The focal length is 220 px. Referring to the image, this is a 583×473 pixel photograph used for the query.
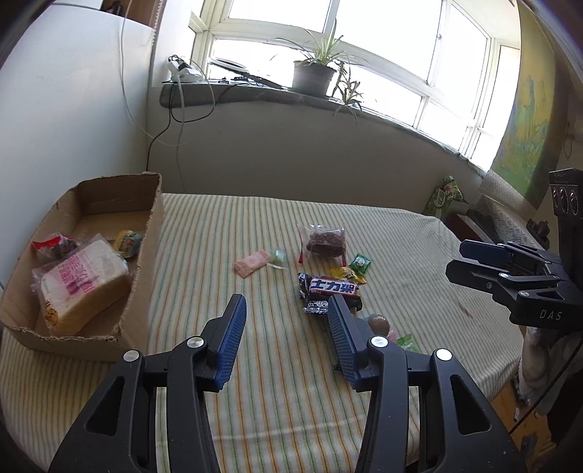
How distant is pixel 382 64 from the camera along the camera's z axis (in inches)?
42.00

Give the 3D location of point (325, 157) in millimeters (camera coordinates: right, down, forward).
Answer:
(124, -277, 693)

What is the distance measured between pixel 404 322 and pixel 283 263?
0.172 m

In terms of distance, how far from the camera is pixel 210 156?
0.616 meters

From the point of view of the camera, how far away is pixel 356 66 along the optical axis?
43.00 inches

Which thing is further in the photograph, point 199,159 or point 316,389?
point 199,159

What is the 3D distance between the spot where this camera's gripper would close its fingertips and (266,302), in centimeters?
10.7

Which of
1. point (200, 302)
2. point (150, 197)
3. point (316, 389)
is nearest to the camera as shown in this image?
point (316, 389)

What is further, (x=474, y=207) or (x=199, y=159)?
(x=474, y=207)

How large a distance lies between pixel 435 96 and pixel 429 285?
1.791 meters

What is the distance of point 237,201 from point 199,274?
0.556 feet

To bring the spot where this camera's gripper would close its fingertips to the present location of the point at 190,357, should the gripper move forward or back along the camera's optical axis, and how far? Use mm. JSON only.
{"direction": "back", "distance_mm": 65}

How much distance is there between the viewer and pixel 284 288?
0.251 m

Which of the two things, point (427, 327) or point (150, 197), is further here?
point (150, 197)

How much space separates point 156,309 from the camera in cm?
19.0

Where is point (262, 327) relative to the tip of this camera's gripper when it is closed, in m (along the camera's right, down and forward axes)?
(-0.024, 0.048, 0.074)

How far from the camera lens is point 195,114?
1.744 ft

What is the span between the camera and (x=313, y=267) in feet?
0.937

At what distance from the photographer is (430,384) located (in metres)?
0.053

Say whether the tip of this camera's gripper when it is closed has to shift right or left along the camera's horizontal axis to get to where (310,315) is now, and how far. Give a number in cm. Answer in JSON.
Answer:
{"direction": "right", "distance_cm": 2.5}

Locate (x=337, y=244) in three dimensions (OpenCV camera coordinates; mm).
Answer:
(66, 3, 287)

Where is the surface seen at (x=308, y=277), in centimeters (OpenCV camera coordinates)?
(2.4, 4.0, 25.1)

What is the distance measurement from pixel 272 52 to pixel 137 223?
1328 millimetres

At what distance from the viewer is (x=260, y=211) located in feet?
1.190

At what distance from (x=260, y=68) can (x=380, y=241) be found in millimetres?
1281

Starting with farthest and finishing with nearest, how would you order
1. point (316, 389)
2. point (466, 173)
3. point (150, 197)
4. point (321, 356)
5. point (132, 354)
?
point (466, 173), point (150, 197), point (321, 356), point (316, 389), point (132, 354)

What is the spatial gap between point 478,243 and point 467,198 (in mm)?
1103
